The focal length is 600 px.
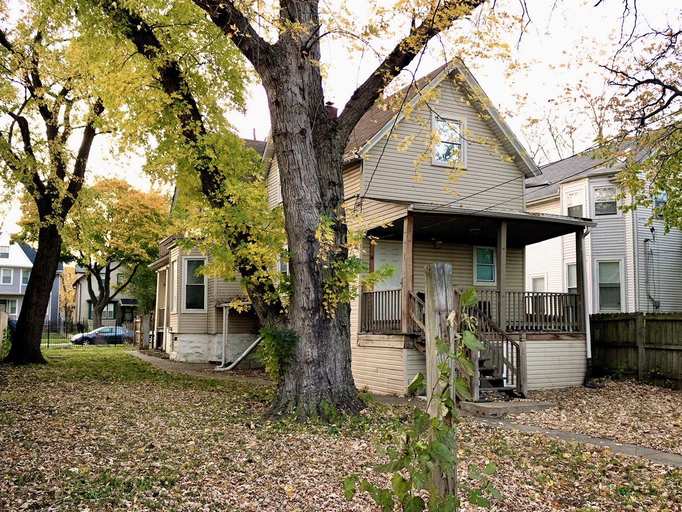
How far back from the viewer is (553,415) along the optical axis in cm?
1036

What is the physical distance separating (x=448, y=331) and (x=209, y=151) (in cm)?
696

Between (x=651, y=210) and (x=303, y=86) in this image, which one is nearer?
(x=303, y=86)

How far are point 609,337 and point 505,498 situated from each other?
1118cm

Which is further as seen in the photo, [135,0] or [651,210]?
[651,210]

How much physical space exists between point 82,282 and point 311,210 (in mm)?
56204

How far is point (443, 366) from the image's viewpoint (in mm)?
3575

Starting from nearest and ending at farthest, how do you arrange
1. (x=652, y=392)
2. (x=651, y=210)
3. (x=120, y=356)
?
(x=652, y=392) < (x=651, y=210) < (x=120, y=356)

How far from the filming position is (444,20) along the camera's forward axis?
865 cm

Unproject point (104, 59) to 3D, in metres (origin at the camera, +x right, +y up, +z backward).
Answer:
(-4.48, 3.72, -11.23)

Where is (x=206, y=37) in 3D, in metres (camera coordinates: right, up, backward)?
(-2.56, 4.15, -11.33)

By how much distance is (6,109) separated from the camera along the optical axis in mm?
16862

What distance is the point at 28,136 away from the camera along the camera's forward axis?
17.7 m

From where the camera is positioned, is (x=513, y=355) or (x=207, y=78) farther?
(x=513, y=355)

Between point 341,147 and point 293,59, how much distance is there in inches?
59.8

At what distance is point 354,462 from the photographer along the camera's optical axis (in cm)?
658

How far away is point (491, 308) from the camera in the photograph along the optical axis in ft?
46.3

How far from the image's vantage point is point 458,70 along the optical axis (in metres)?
13.0

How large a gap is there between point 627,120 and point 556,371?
5.89 metres

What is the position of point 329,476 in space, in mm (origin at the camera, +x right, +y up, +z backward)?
(-117, -2244, -6089)

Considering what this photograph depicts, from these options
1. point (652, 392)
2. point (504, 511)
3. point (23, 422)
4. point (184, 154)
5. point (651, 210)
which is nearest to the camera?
point (504, 511)

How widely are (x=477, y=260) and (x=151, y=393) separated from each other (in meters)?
9.28

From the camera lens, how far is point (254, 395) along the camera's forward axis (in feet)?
38.6
